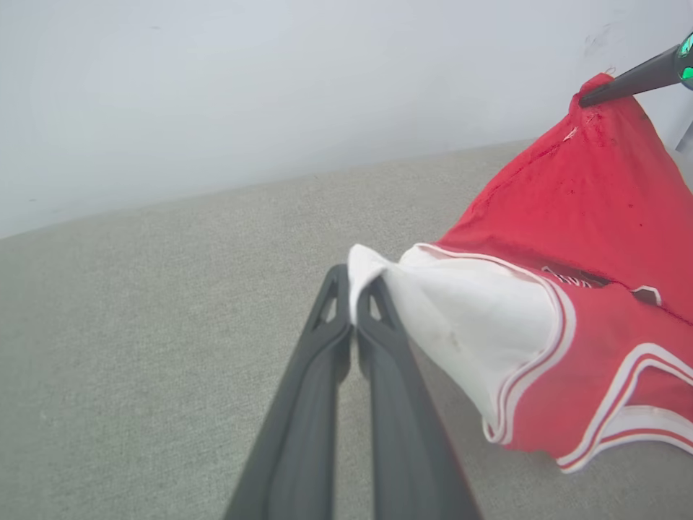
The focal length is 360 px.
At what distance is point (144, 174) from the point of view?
1.997ft

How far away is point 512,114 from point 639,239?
0.556m

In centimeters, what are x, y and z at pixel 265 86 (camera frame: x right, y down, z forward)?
(-13.0, -28.0, 56.6)

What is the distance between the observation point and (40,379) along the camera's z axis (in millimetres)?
282

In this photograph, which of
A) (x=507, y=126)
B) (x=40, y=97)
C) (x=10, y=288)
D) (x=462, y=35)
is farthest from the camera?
(x=507, y=126)

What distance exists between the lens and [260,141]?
62.4cm

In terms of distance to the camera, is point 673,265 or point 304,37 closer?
point 673,265

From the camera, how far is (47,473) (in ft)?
0.777

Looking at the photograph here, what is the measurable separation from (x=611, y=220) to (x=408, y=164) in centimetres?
27.6

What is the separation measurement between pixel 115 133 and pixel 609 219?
0.661 m

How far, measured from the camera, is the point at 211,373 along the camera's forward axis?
278 millimetres

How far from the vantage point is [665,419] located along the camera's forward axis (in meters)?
0.233

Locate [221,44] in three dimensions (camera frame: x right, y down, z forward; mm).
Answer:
(-182, -314, 510)

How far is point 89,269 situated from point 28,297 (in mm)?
56

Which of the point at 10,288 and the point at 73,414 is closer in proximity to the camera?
the point at 73,414

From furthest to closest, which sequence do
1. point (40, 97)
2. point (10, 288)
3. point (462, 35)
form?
point (462, 35)
point (40, 97)
point (10, 288)

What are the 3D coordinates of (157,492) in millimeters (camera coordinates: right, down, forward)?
(-118, 145, 227)

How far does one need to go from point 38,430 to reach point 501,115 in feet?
2.789

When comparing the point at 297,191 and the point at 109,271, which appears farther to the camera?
the point at 297,191

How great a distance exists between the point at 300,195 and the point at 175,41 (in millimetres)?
293

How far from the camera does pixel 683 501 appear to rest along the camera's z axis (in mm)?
216

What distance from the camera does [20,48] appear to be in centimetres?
44.9

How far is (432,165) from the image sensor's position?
1.627ft
